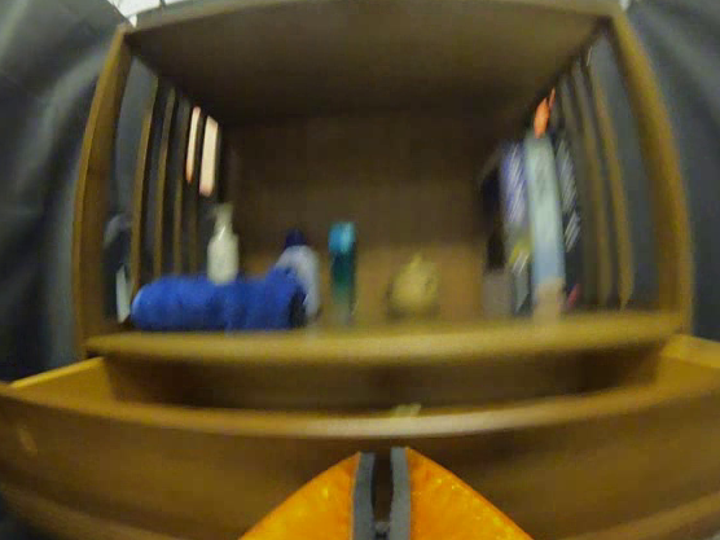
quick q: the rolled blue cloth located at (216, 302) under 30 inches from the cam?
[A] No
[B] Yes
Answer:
B
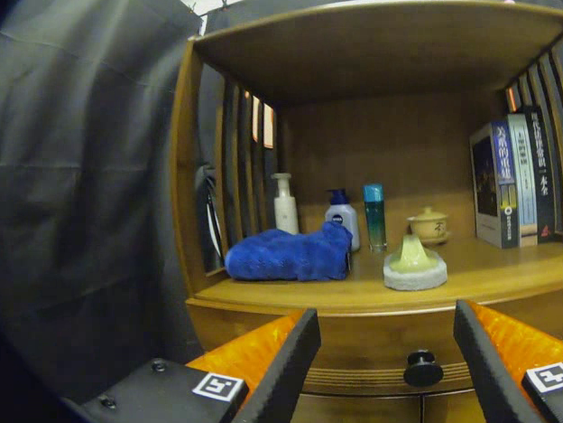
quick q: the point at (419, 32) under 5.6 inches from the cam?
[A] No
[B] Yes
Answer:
A
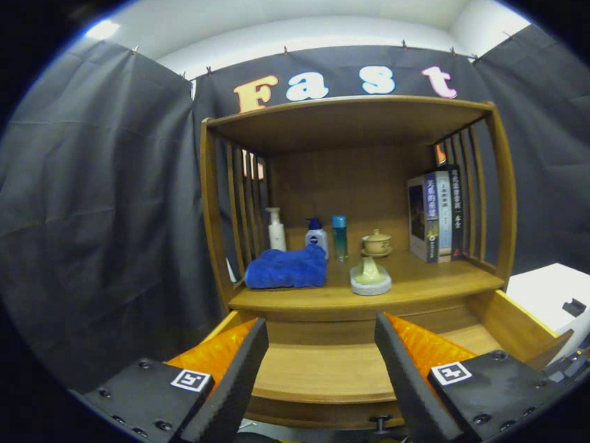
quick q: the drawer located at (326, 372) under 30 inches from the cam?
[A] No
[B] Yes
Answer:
B
